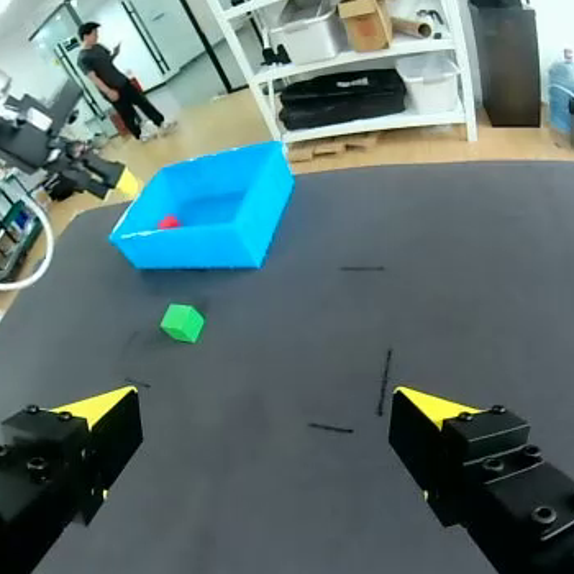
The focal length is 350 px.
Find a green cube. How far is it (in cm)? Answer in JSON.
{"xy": [184, 325], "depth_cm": 35.1}
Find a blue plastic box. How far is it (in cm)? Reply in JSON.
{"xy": [227, 195], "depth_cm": 53.1}
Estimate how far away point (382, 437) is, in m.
0.23
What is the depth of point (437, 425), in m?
0.08
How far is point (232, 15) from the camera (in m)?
1.40
